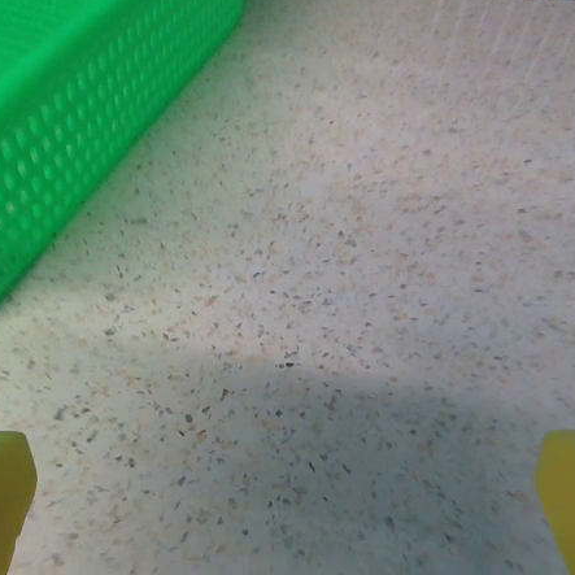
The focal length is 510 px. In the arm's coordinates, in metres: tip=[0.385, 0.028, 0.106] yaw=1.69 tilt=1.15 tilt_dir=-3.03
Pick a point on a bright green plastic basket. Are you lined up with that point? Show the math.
Bright green plastic basket: pixel (16, 72)
Going straight down, the gripper lands at: (275, 553)
Gap right in the picture: about -0.078 m
Gap up in the picture: about 0.106 m
Picture right, in the arm's axes = (cos(yaw), sin(yaw)) = (cos(1.69), sin(1.69)) = (-0.119, 0.993)
Picture up, in the arm's axes = (-sin(yaw), cos(yaw)) = (-0.993, -0.119)
Move = gap right * picture right + gap up * picture up = -0.078 * (-0.119, 0.993) + 0.106 * (-0.993, -0.119) = (-0.096, -0.090) m
Goal = tip + move = (0.385, 0.028) + (-0.096, -0.090) = (0.289, -0.062) m
Length of the move = sqrt((-0.096)^2 + (-0.090)^2) = 0.132 m
Lined up (within 0.02 m)? 0.132 >= 0.02, so no
